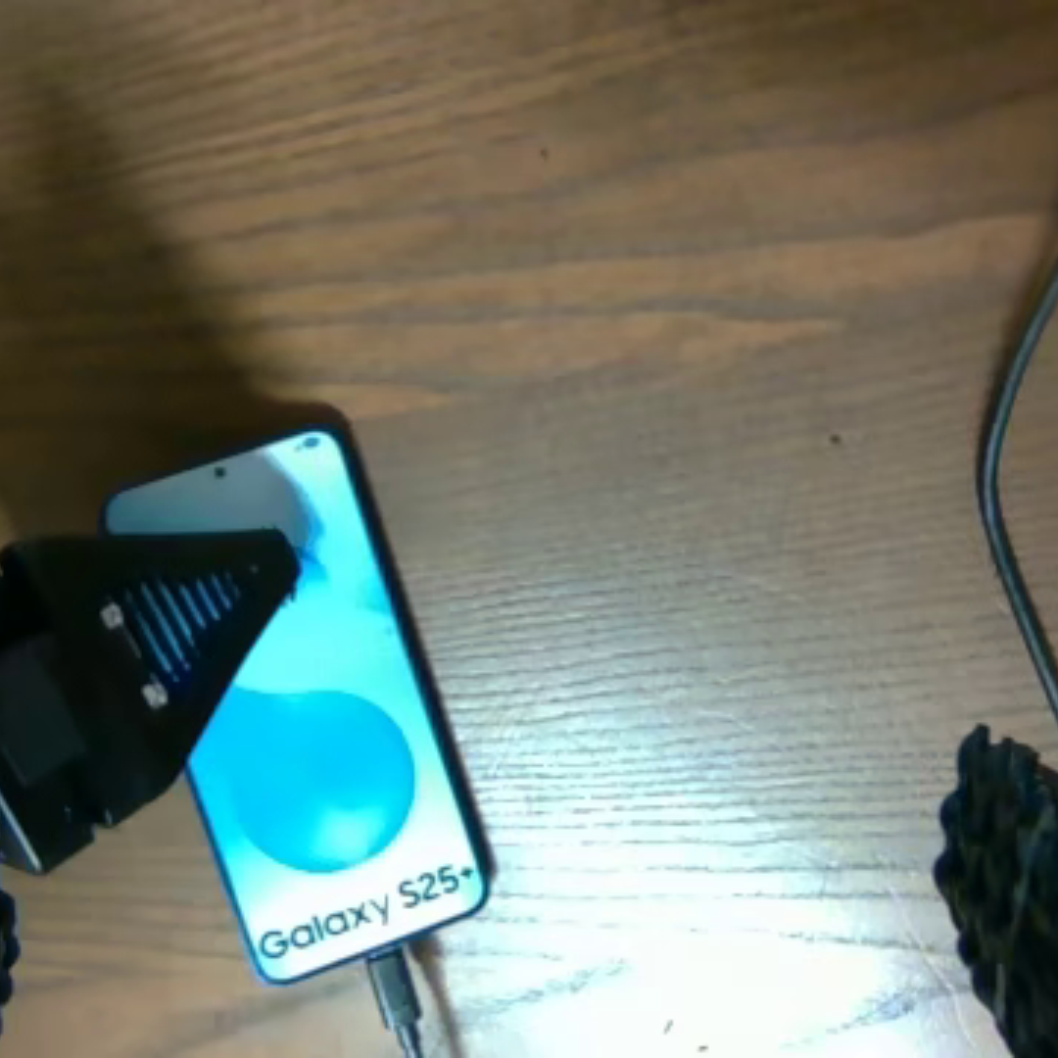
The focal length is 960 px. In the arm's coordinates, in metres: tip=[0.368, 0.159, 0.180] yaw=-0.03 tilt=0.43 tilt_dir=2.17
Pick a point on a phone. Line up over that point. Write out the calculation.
Phone: pixel (321, 762)
Going straight down, the gripper lands at: (613, 594)
Offset right in the picture: about -0.082 m
Offset up in the picture: about -0.051 m
Picture right, in the arm's axes = (cos(yaw), sin(yaw)) = (cos(-0.03), sin(-0.03)) = (1.000, -0.030)
Picture up, in the arm's axes = (-sin(yaw), cos(yaw)) = (0.030, 1.000)
Move = offset right * picture right + offset up * picture up = -0.082 * (1.000, -0.030) + (-0.051) * (0.030, 1.000) = (-0.084, -0.049) m
Target = tip + move = (0.368, 0.159) + (-0.084, -0.049) = (0.284, 0.110) m
Distance to move = sqrt((-0.084)^2 + (-0.049)^2) = 0.097 m
Lined up to begin with (within 0.02 m)? 0.097 >= 0.02, so no
